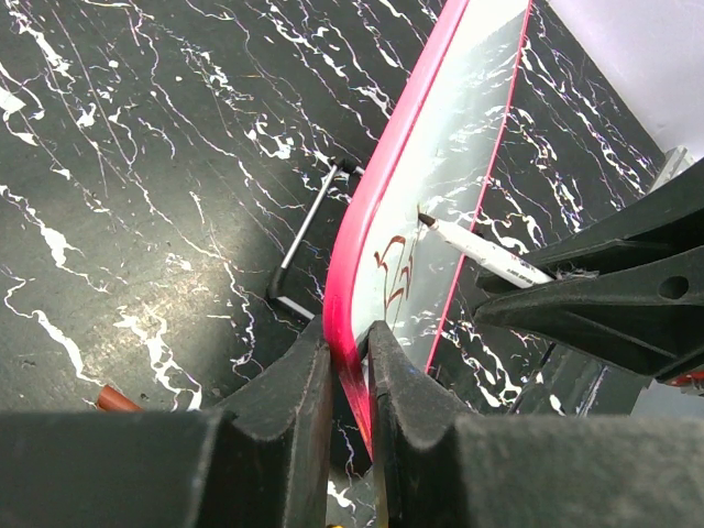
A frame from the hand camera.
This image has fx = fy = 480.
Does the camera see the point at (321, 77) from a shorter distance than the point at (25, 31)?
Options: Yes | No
No
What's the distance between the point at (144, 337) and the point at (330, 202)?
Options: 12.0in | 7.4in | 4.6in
7.4in
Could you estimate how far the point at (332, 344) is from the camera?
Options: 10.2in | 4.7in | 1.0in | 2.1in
4.7in
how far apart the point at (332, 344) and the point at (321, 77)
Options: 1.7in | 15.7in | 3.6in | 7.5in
15.7in
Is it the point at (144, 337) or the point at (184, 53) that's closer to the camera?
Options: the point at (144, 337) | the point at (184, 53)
the point at (144, 337)
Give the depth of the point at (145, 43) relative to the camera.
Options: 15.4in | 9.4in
15.4in
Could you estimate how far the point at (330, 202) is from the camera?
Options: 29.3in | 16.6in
16.6in
